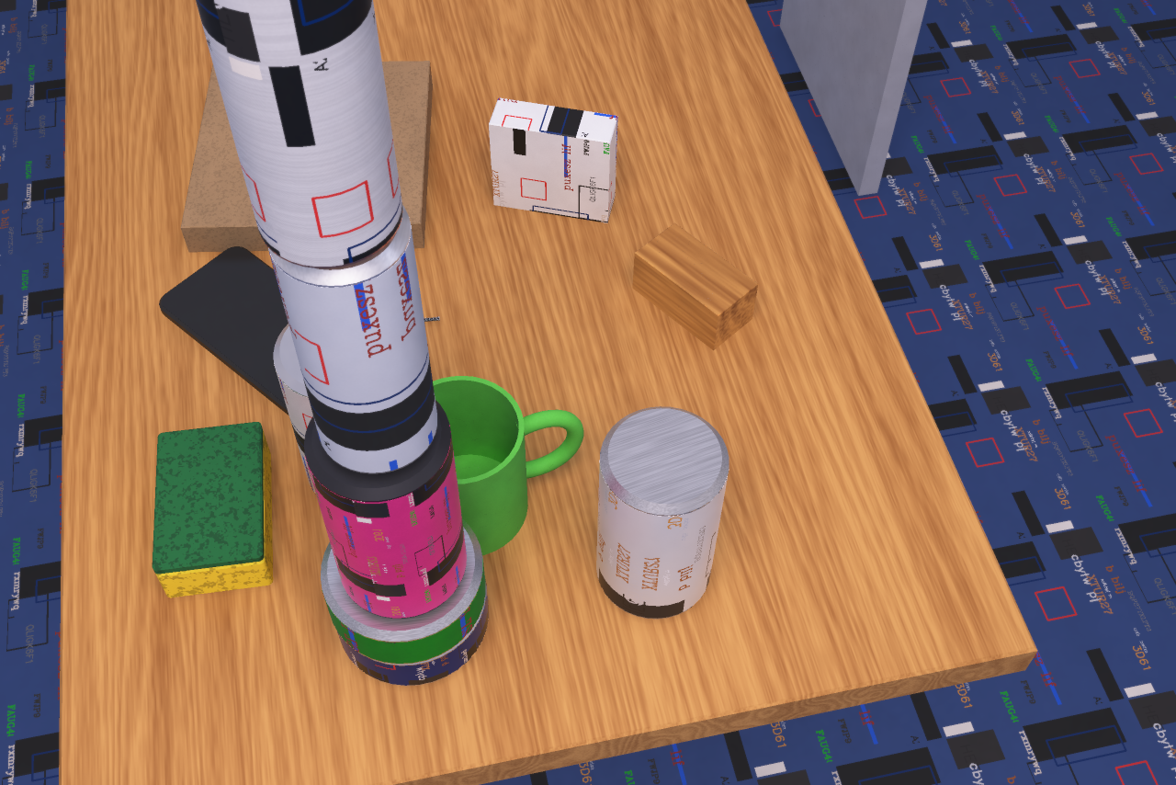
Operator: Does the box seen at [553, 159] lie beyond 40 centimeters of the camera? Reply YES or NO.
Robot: YES
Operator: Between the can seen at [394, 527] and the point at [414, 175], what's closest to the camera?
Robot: can seen at [394, 527]
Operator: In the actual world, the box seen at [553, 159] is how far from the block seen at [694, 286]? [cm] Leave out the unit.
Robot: 13.3
